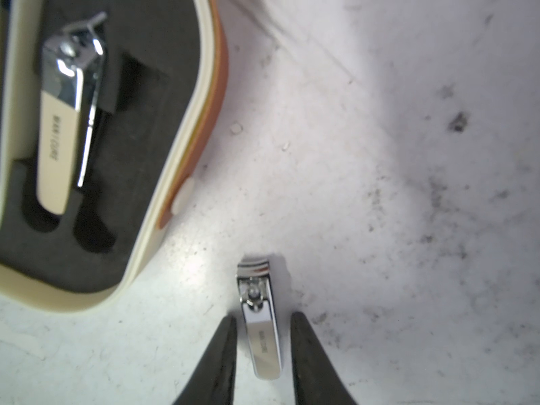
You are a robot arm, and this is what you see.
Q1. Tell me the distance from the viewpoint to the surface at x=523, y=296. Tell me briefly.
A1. The depth of the surface at x=523, y=296 is 98 mm.

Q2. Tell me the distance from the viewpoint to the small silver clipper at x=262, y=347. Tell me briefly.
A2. The depth of the small silver clipper at x=262, y=347 is 94 mm.

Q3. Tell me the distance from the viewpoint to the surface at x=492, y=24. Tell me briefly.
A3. The depth of the surface at x=492, y=24 is 70 mm.

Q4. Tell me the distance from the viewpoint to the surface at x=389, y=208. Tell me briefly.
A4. The depth of the surface at x=389, y=208 is 86 mm.

